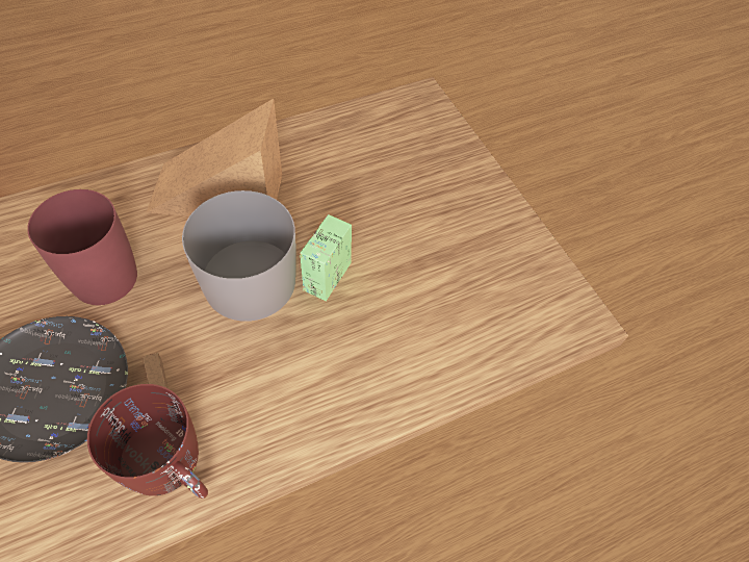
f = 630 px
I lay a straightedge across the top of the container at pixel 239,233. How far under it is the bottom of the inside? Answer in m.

0.088 m

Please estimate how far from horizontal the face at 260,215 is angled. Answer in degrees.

87 deg

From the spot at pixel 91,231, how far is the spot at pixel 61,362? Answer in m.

0.158 m

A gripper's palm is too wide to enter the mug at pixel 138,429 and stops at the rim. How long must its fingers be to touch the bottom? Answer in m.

0.079 m

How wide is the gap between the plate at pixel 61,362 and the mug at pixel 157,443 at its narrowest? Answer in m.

0.022 m

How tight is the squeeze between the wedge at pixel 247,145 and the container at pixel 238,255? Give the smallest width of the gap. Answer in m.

0.030 m

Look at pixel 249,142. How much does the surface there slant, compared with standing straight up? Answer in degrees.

51 deg

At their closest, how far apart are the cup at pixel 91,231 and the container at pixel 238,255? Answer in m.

0.069 m

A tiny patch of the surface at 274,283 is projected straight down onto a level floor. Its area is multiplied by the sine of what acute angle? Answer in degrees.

3 deg

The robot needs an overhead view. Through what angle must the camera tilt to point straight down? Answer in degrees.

33 deg

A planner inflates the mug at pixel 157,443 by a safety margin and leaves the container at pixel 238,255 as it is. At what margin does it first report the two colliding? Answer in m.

0.122 m

